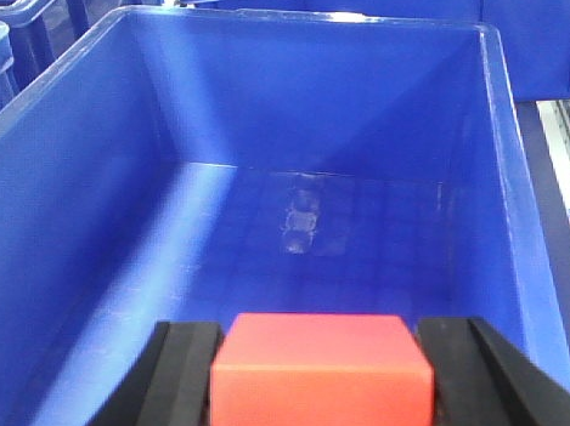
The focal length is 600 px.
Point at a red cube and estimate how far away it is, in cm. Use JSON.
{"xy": [322, 398], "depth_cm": 9.2}
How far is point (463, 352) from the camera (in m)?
0.101
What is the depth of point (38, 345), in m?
0.454
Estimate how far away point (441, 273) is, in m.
0.523
